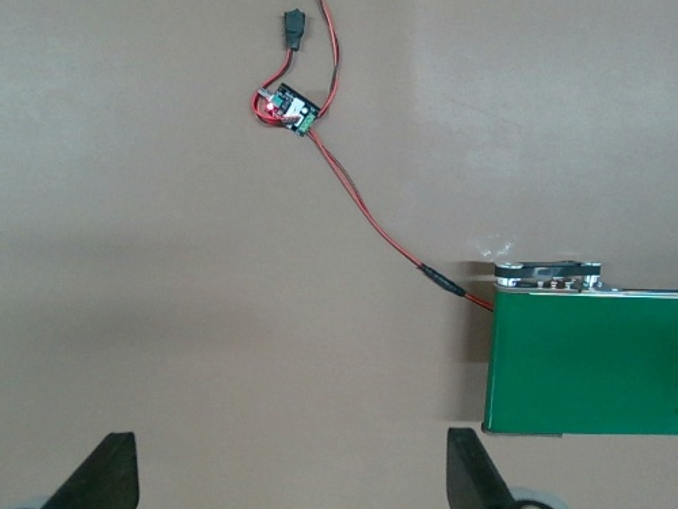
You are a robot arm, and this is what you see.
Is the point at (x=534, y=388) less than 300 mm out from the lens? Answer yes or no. no
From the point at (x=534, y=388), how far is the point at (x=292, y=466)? approx. 288 mm
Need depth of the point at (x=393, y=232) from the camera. approx. 579 mm
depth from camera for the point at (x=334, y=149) approx. 561 mm
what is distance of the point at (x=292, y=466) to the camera approx. 619 mm
